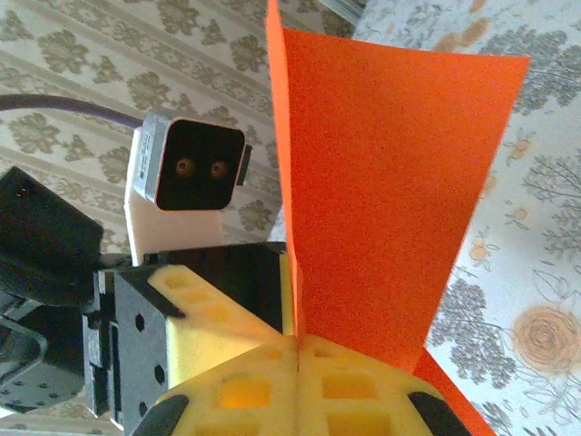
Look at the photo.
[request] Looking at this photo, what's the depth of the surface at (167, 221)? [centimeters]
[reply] About 17.2 centimeters
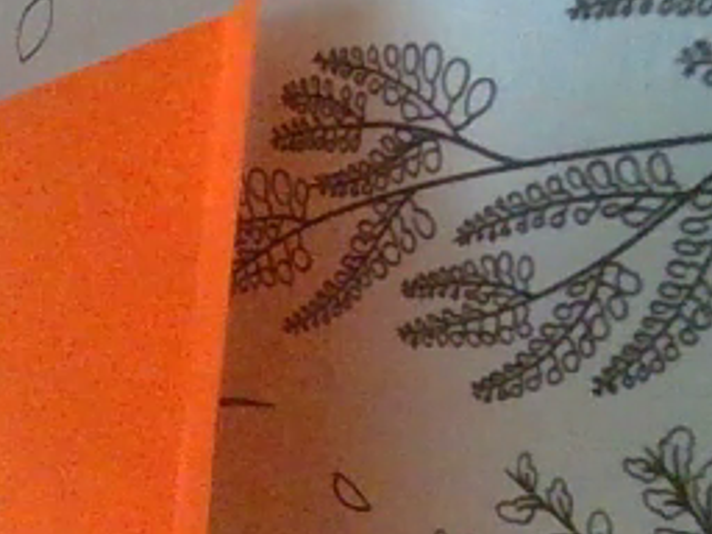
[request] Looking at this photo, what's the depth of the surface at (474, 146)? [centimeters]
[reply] About 7.6 centimeters
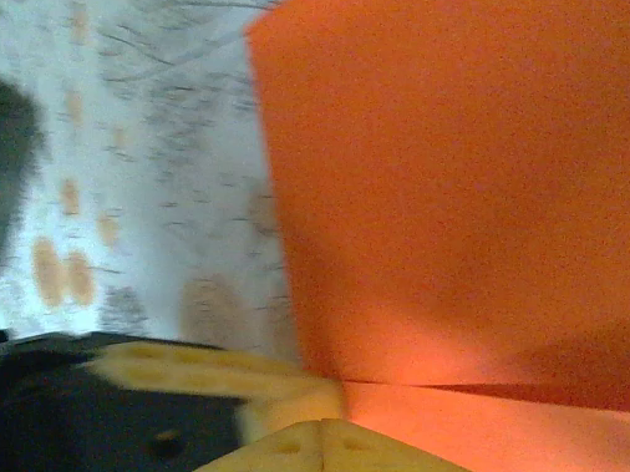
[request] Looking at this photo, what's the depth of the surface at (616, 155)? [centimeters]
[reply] About 8.6 centimeters
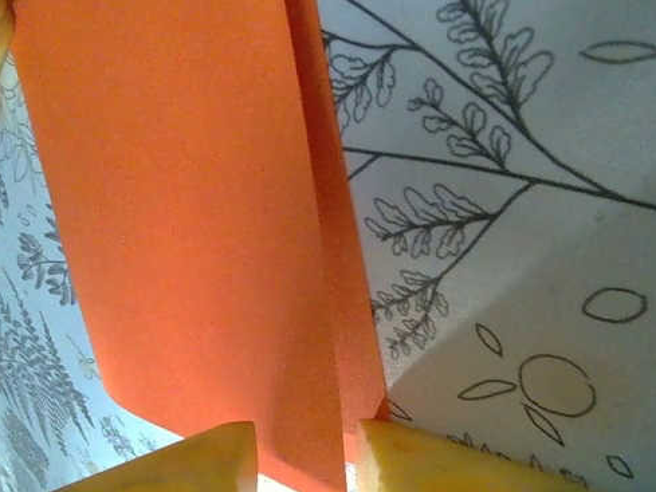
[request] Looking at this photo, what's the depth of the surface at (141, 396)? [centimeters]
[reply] About 14.8 centimeters
